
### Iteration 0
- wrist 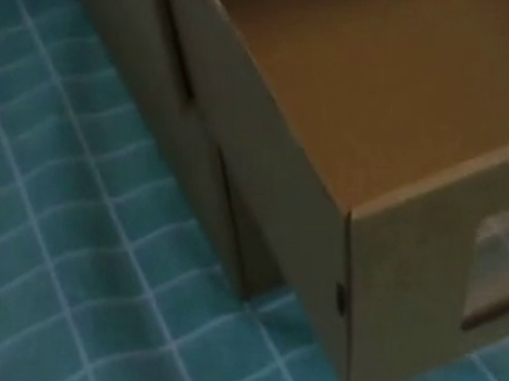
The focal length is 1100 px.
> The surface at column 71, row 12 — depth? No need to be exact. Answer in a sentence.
The range from the camera to the surface at column 71, row 12 is 78 cm.
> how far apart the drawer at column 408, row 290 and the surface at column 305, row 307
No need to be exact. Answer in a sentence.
The distance from the drawer at column 408, row 290 to the surface at column 305, row 307 is 8 cm.
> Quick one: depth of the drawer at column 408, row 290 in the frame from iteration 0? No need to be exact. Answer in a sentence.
Relative to the camera, the drawer at column 408, row 290 in the frame from iteration 0 sits at a depth of 36 cm.
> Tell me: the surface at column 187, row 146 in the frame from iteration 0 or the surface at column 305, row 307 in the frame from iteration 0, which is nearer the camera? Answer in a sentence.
Measured from the camera, the closer of the surface at column 187, row 146 in the frame from iteration 0 and the surface at column 305, row 307 in the frame from iteration 0 is the surface at column 305, row 307 in the frame from iteration 0.

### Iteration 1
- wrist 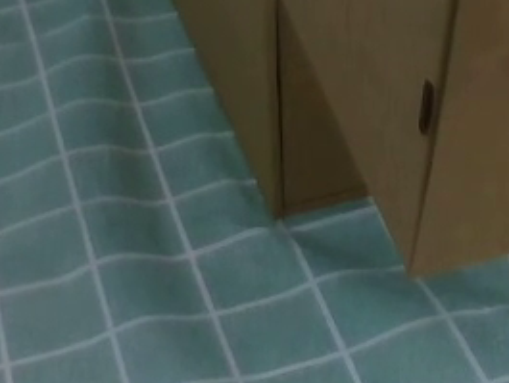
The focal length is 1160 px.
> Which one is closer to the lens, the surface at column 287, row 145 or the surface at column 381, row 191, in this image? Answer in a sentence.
Of the surface at column 287, row 145 and the surface at column 381, row 191, the one in front from the camera's view is the surface at column 381, row 191.
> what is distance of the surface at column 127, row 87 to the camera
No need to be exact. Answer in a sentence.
In camera coordinates, the surface at column 127, row 87 has a depth of 62 cm.
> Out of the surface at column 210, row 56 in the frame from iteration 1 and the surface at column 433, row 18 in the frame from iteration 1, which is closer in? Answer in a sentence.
Depth-wise, of the surface at column 210, row 56 in the frame from iteration 1 and the surface at column 433, row 18 in the frame from iteration 1, the nearer is the surface at column 433, row 18 in the frame from iteration 1.
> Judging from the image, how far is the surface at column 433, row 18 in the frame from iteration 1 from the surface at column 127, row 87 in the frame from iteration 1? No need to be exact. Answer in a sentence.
Between the surface at column 433, row 18 in the frame from iteration 1 and the surface at column 127, row 87 in the frame from iteration 1, the distance is 35 cm.

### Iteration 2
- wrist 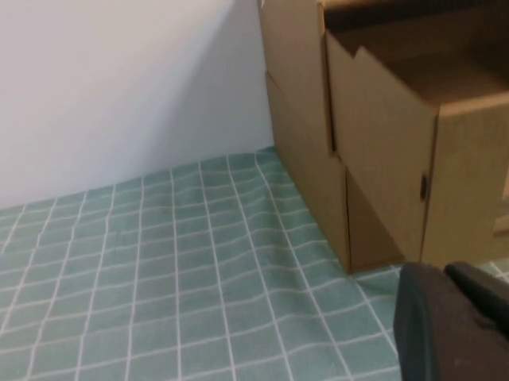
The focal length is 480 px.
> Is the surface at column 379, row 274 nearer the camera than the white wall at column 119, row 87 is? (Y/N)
Y
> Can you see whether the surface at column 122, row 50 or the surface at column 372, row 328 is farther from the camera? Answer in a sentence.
In this photo, of the surface at column 122, row 50 and the surface at column 372, row 328, the more distant one is the surface at column 122, row 50.
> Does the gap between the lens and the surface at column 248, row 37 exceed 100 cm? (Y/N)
N
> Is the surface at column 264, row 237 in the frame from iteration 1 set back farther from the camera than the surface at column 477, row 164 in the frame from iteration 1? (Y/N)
Y
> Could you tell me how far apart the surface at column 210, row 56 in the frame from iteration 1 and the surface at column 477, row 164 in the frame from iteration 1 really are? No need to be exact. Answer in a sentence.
The real-world distance between the surface at column 210, row 56 in the frame from iteration 1 and the surface at column 477, row 164 in the frame from iteration 1 is approximately 29 cm.
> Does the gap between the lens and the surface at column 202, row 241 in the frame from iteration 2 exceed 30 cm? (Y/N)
Y
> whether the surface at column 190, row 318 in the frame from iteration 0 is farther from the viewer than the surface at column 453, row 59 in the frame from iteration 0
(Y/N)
Y
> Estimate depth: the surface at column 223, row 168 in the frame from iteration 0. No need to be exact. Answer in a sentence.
The surface at column 223, row 168 in the frame from iteration 0 appears at a camera distance of 52 cm.
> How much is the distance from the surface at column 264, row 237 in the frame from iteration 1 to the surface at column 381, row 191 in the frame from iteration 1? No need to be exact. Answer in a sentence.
Measured point to point, the surface at column 264, row 237 in the frame from iteration 1 and the surface at column 381, row 191 in the frame from iteration 1 are 17 cm apart.
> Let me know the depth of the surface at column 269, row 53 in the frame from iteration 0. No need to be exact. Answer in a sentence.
The camera depth at the surface at column 269, row 53 in the frame from iteration 0 is 53 cm.
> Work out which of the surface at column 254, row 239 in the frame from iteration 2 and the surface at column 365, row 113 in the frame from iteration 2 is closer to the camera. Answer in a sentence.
When the surface at column 254, row 239 in the frame from iteration 2 and the surface at column 365, row 113 in the frame from iteration 2 are compared by distance to the camera, the closer is the surface at column 365, row 113 in the frame from iteration 2.
